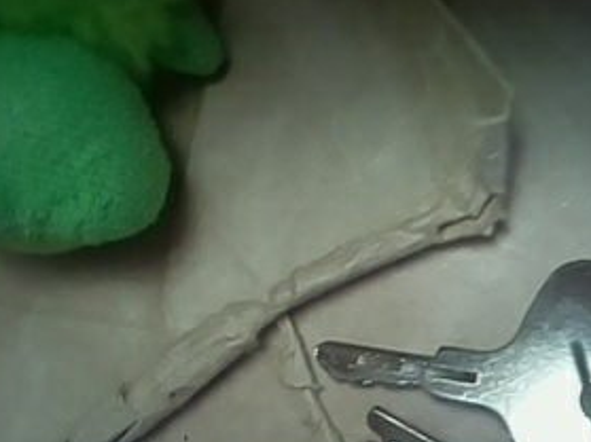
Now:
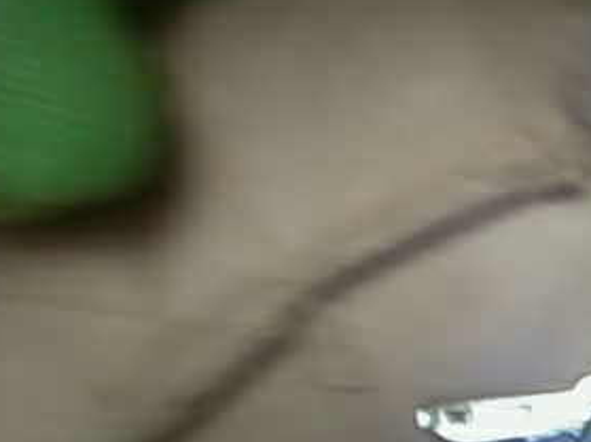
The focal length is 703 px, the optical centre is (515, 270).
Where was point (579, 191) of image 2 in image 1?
[488, 239]
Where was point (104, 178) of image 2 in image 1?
[131, 224]
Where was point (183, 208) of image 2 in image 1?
[188, 246]
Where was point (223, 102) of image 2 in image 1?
[222, 167]
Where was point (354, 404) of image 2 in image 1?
[311, 400]
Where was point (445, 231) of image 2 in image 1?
[386, 268]
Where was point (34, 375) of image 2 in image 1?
[69, 371]
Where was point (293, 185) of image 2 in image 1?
[272, 231]
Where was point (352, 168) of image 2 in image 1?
[317, 219]
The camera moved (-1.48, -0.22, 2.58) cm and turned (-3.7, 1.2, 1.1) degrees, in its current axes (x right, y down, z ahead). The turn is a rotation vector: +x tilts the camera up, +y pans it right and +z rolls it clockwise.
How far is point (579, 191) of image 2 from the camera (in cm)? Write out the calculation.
Match in image 1: (488, 239)
Lens distortion: small
Corrected for the turn = (488, 239) rotated by (3.7, -1.2, -1.1) degrees = (472, 194)
Shift in x = 472 − 579 = -107 px
Pixels from centre = 472 − 515 = -43 px
Depth = (focal length × move right − pixels from centre × move ahead) ÷ shift = (703 × (-1.48) − (-43) × 2.58) ÷ (-107) = (-1040.44 − (-110.94)) ÷ (-107) = -929.5 ÷ (-107) = 8.7 cm
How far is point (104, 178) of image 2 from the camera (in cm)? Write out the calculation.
Match in image 1: (131, 224)
Lens distortion: too large to triangulate
Depth by eye ≈ 7.2 cm
